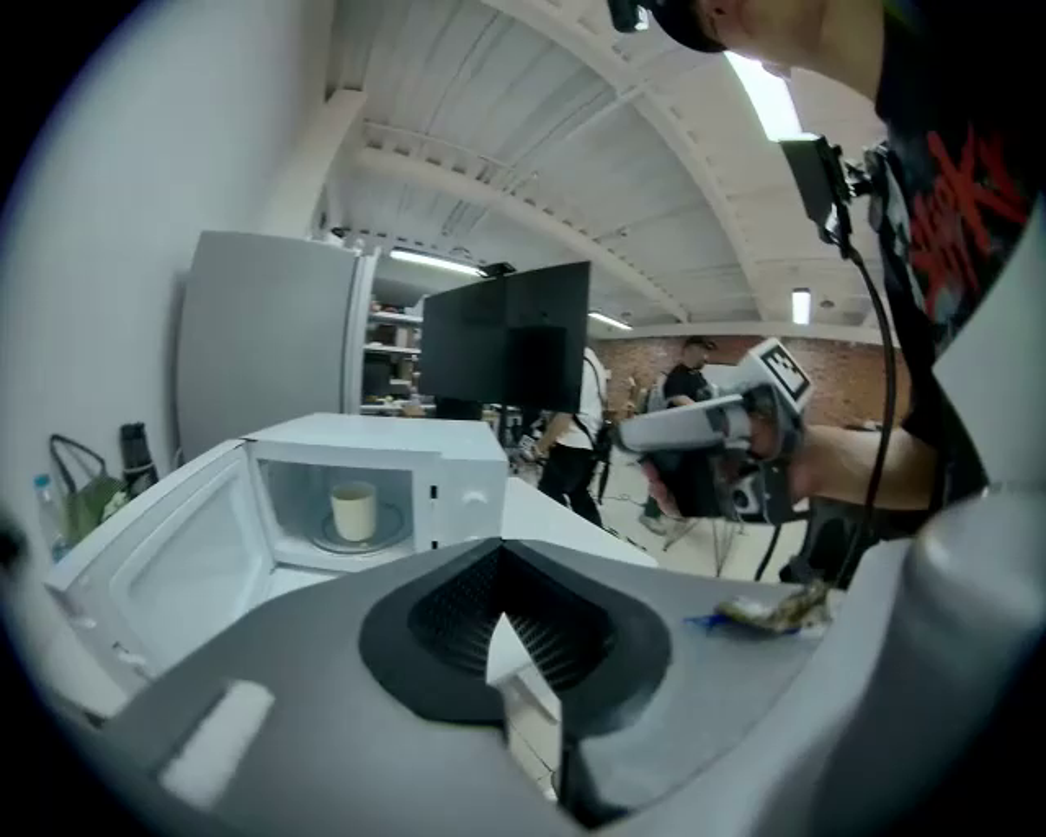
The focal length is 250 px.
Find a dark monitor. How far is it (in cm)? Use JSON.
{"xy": [509, 340], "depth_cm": 128.9}
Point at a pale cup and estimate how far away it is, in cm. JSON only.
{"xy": [352, 509], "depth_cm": 37.5}
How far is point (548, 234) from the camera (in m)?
2.29
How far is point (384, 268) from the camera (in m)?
3.00
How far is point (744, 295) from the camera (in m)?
2.84
